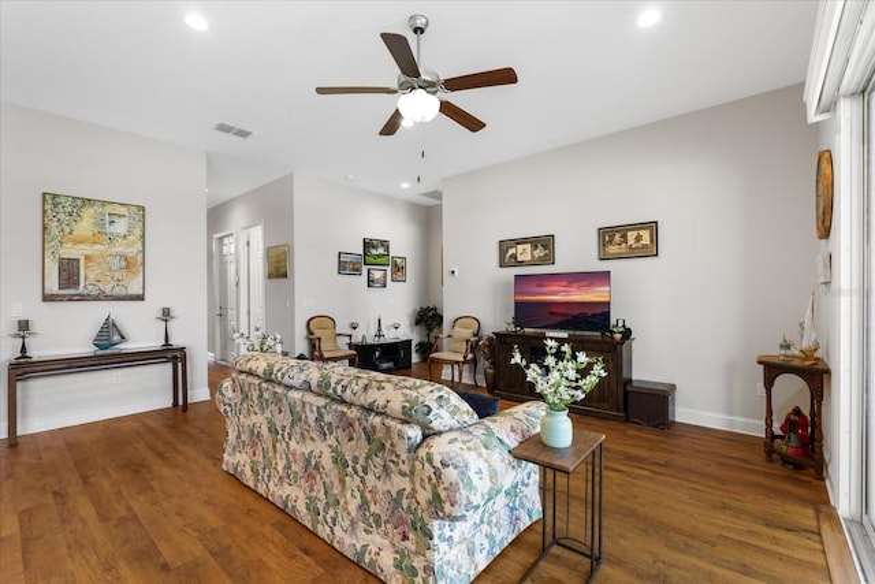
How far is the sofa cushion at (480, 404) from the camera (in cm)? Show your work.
Edge pixels: (457, 393), (499, 402)
True size ≈ 21.9 cm
Size in pixels = √((499 - 457)² + (402 - 393)²) = 43 px
Focal length ≈ 400 px
Depth = focal length · true size / size in pixels = 400 · 21.9 / 43 = 203.7 cm
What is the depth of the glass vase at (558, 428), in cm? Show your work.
Edge pixels: (556, 409), (556, 448)
True size ≈ 16.6 cm
Size in pixels = 448 - 409 = 39 px
Depth = focal length · true size / size in pixels = 400 · 16.6 / 39 = 170.3 cm
